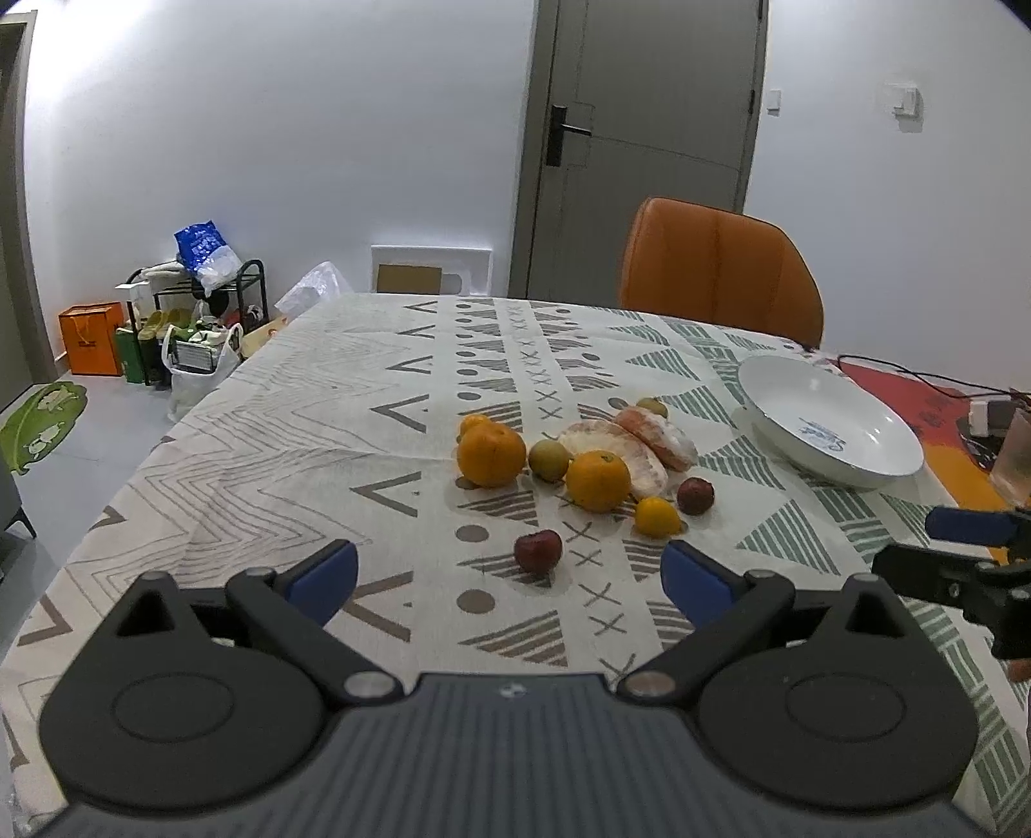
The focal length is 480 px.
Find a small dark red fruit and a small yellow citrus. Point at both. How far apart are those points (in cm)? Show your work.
Small dark red fruit: at (539, 551), depth ≈ 22.9 cm
Small yellow citrus: at (656, 519), depth ≈ 26.1 cm
Gap in the image plane ≈ 7.0 cm
Depth gap = 26.1 - 22.9 = 3.2 cm
Straight-line distance = √(gap in the image plane² + depth gap²) = √(7.0² + 3.2²) = 7.7 cm
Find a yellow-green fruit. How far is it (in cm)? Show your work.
Location: (549, 461)
Edges: (540, 477), (557, 442)
Size in the image = √((557 - 540)² + (477 - 442)²) = 39 px
Real size ≈ 2.5 cm
Depth = focal length · real size / size in the image = 480 · 2.5 / 39 = 30.8 cm
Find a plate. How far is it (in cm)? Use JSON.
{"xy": [828, 426], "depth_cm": 39.6}
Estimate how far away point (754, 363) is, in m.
0.42
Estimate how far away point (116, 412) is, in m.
1.48
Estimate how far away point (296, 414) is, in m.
0.33
